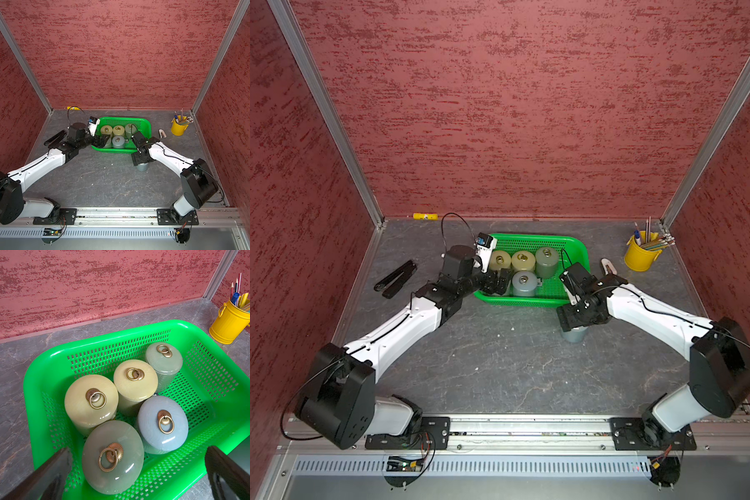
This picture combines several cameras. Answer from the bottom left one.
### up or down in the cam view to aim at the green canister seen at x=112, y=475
Go down to aim at the green canister seen at x=112, y=475.

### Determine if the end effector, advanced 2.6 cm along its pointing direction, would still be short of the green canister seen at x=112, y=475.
Yes

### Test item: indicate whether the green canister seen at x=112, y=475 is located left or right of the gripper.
Going by the photo, left.

